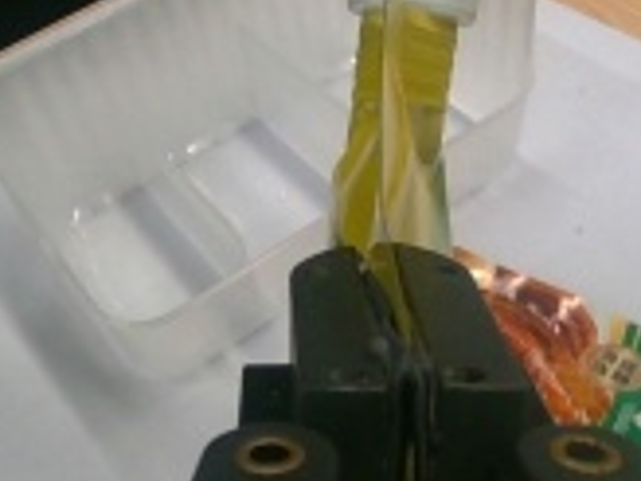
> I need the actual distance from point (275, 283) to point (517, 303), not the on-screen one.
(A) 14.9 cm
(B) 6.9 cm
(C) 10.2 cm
C
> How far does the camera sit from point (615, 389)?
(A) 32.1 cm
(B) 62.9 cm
A
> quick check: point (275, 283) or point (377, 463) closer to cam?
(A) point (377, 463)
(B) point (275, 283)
A
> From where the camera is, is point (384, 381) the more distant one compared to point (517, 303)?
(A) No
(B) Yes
A
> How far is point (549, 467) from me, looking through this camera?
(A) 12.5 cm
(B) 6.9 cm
B
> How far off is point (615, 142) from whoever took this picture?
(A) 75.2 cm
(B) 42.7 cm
B
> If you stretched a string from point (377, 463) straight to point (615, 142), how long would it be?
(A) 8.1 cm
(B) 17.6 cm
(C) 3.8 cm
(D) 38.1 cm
D
